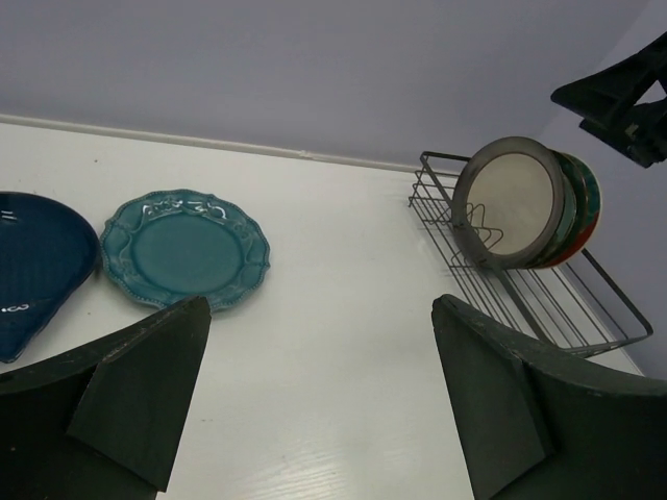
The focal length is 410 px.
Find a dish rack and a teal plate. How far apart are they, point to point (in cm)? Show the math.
Dish rack: pixel (552, 304), depth ≈ 75.1 cm
Teal plate: pixel (174, 245), depth ≈ 52.2 cm
Offset in the image plane ≈ 61.8 cm
Depth offset = 75.1 - 52.2 = 22.9 cm
Straight-line distance = √(offset in the image plane² + depth offset²) = √(61.8² + 22.9²) = 65.9 cm
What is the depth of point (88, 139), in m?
0.60
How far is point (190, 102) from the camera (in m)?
0.66
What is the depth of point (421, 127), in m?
0.85
